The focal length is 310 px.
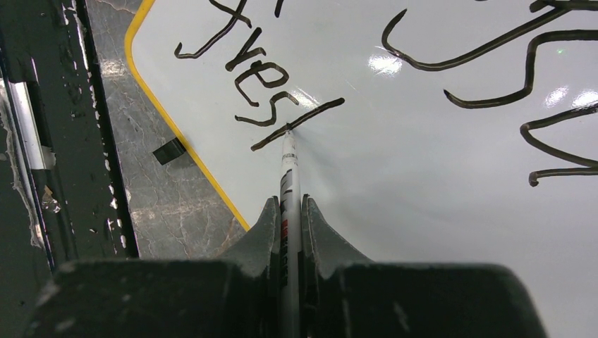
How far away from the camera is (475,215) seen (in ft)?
0.514

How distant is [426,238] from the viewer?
17.6 centimetres

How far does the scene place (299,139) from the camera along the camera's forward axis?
0.187 metres

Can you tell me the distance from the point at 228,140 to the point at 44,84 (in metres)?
0.162

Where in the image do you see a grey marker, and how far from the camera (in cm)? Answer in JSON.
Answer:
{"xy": [288, 169], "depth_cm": 15.2}

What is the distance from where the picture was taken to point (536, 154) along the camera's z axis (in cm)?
13.3

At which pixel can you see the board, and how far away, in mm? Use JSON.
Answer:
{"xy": [424, 210], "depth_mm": 169}

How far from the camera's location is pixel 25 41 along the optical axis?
236mm

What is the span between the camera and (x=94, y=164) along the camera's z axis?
25.2cm

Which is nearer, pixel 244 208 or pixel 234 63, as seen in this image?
pixel 234 63

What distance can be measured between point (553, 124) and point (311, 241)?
0.379 ft

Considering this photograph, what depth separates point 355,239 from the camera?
201 mm

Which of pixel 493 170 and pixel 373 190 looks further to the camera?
pixel 373 190

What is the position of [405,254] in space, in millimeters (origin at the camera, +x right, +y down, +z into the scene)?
(66, 52, 188)

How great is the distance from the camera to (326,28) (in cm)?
15.0

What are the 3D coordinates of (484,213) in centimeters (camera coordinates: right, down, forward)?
(9.5, 2.2, 15.4)

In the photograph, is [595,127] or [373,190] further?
[373,190]

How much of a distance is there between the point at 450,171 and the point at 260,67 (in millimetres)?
118

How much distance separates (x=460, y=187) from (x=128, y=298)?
0.159 metres
